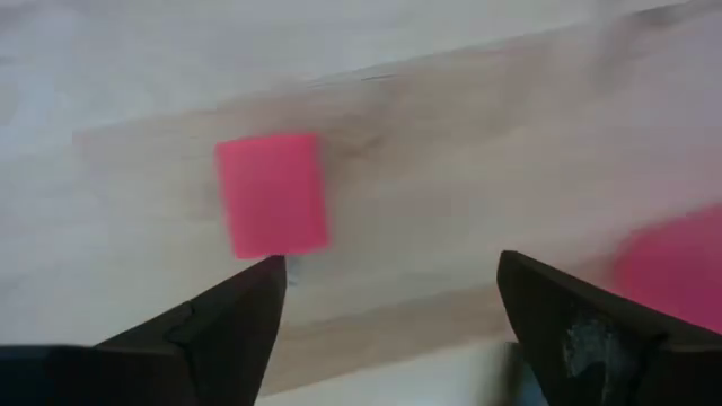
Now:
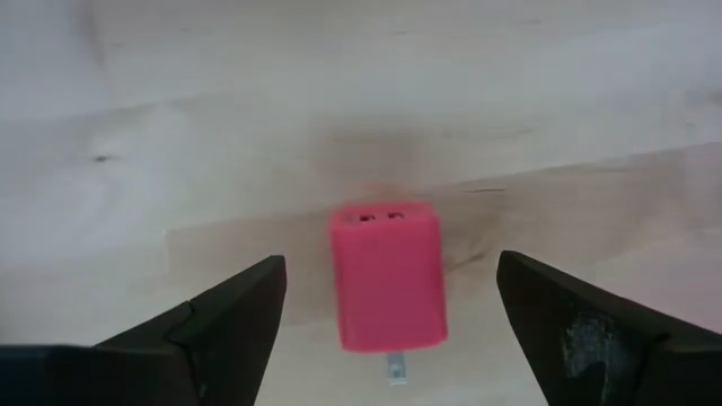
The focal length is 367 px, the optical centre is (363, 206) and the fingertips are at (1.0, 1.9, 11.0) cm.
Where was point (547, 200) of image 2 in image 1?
[434, 84]
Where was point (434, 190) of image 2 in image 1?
[327, 78]
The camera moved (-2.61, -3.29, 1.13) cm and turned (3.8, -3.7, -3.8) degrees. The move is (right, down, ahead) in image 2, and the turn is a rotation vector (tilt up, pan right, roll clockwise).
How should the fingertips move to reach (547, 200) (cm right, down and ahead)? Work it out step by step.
Match in image 1: (434, 84)
Lens distortion: small
Without the rotation = (434, 84) rotated by (-3.8, 3.7, 3.8) degrees = (464, 115)
Disparity in y = 115 - 200 = -85 px
Pixels from centre = 115 - 206 = -91 px
Depth = (focal length * move down - pixels from centre * move ahead) / disparity = (367 * (-3.29) - (-91) * 1.13) / (-85) = (-1207.43 - (-102.83)) / (-85) = -1104.6 / (-85) = 13.0 cm
Right of the camera = (x - centre x) * depth / focal length = (547 - 363) * 13.0 / 367 = 6.5 cm
Down from the camera = (y - centre y) * depth / focal length = (200 - 206) * 13.0 / 367 = -0.2 cm
From the fingertips = (right, down, depth) - fingertips = (6.5, -0.2, 13.0) - (1.0, 1.9, 11.0) = (5.5, -2.1, 2.0) cm
Between the fingers? no
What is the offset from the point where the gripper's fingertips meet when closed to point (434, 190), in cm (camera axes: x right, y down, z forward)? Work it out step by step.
Match in image 1: (327, 78)
Lens distortion: small
Without the rotation = (327, 78) rotated by (-3.8, 3.7, 3.8) degrees = (359, 104)
Disparity in y = 104 - 190 = -86 px
Pixels from centre = 104 - 206 = -102 px
Depth = (focal length * move down - pixels from centre * move ahead) / disparity = (367 * (-3.29) - (-102) * 1.13) / (-86) = (-1207.43 - (-115.26)) / (-86) = -1092.17 / (-86) = 12.7 cm
Right of the camera = (x - centre x) * depth / focal length = (434 - 363) * 12.7 / 367 = 2.5 cm
Down from the camera = (y - centre y) * depth / focal length = (190 - 206) * 12.7 / 367 = -0.6 cm
From the fingertips = (right, down, depth) - fingertips = (2.5, -0.6, 12.7) - (1.0, 1.9, 11.0) = (1.5, -2.5, 1.7) cm
Between the fingers? no
